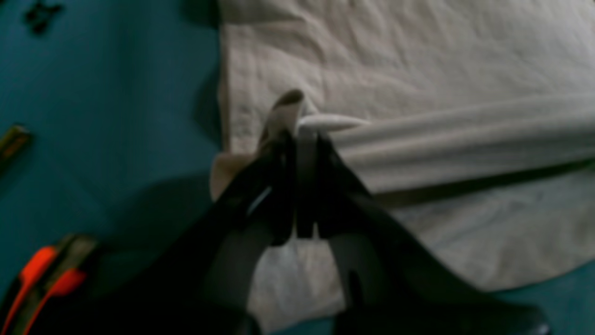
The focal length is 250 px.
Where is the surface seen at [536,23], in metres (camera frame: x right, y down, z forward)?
(0.174, -0.109, 0.184)

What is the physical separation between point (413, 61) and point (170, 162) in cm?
17.9

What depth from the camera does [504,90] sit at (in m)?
0.173

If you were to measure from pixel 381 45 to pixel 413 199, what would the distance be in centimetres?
11.1

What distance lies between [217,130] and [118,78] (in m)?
0.082

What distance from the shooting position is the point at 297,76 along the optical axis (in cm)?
17.3

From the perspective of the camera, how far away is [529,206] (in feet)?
0.504

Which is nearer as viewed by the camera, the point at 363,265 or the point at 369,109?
the point at 363,265

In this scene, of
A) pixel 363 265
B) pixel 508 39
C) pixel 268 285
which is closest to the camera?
pixel 363 265

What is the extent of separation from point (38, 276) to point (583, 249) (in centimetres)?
31.7

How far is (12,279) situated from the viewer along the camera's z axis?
0.147 metres

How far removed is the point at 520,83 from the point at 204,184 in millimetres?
225

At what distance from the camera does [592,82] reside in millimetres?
174

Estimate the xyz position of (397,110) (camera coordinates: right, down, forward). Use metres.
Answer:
(0.063, -0.040, 0.169)

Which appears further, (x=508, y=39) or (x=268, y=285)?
(x=508, y=39)

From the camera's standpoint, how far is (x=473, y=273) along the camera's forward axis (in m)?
0.145

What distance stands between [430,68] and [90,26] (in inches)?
9.76

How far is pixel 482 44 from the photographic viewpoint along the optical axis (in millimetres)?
180

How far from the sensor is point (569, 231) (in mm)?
151

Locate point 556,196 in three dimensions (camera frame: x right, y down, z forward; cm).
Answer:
(15.7, 1.6, 15.4)

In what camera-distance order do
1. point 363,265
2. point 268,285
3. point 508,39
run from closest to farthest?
point 363,265 < point 268,285 < point 508,39

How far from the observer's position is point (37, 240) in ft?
0.498

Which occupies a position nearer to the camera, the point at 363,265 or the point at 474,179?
the point at 363,265
